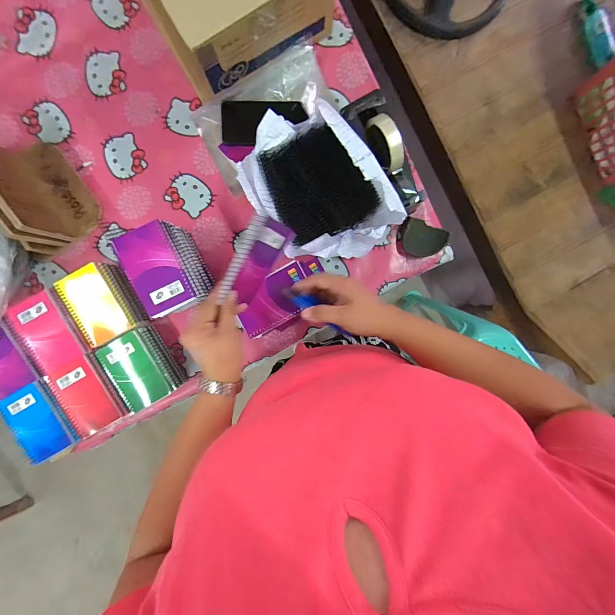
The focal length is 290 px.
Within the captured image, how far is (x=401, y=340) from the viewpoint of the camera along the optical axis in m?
0.376

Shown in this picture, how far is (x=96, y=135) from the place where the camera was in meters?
0.556

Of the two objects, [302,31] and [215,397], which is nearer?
[215,397]

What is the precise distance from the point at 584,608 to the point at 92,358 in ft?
2.127

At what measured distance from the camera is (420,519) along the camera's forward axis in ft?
0.566

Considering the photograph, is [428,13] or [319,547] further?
[428,13]

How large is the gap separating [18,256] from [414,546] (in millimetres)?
708

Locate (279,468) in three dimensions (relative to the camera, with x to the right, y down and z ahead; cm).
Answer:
(-2.0, 11.9, 21.7)

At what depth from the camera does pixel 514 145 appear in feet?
2.942

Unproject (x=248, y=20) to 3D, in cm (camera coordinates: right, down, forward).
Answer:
(-9.1, -44.1, 45.3)

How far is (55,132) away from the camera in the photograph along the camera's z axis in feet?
1.823

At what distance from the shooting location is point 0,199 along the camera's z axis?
1.445 ft

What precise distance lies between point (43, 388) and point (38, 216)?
0.299 metres

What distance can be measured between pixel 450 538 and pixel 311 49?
0.716 meters

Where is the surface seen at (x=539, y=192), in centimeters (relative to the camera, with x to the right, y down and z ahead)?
(71.3, -35.4, 90.4)

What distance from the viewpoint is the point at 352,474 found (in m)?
0.203

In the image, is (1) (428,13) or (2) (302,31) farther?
(1) (428,13)

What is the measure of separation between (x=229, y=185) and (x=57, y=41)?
405 mm

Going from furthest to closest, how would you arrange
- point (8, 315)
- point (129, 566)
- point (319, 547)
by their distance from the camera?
point (8, 315)
point (129, 566)
point (319, 547)

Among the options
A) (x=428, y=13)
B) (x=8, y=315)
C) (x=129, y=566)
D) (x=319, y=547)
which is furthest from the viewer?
(x=428, y=13)

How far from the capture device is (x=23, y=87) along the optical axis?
54.4 cm

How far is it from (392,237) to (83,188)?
600mm

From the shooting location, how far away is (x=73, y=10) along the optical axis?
1.776 ft
